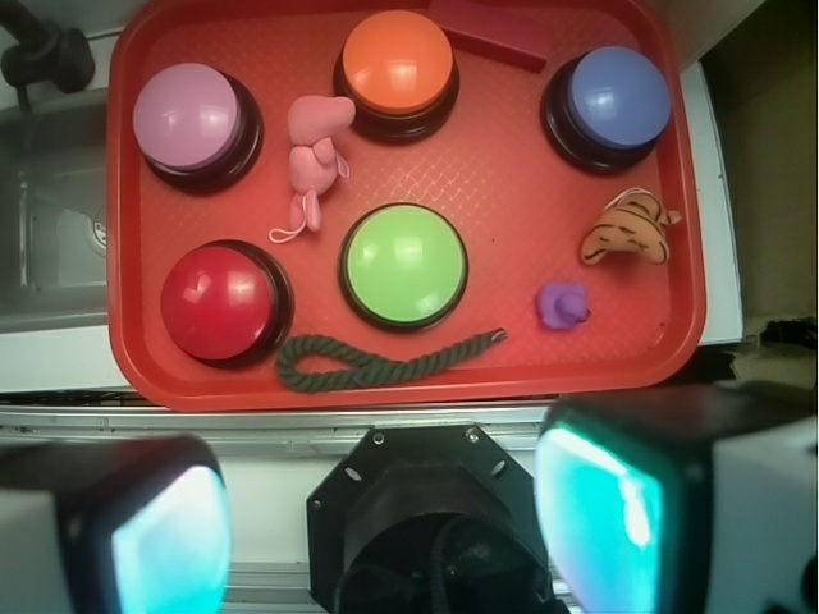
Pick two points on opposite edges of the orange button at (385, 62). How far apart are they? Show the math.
True span ≈ 6.9 cm
Edge pixels: (343, 62), (452, 62)
Span in pixels = 452 - 343 = 109 px
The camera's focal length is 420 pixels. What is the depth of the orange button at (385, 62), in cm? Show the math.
Depth = focal length * true span / span in pixels = 420 * 6.9 / 109 = 26.6 cm
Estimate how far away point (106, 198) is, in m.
0.281
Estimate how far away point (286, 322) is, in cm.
28.2
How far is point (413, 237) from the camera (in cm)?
26.3
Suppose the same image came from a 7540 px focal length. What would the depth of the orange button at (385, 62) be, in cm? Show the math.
Depth = focal length * true span / span in pixels = 7540 * 6.9 / 109 = 477.3 cm
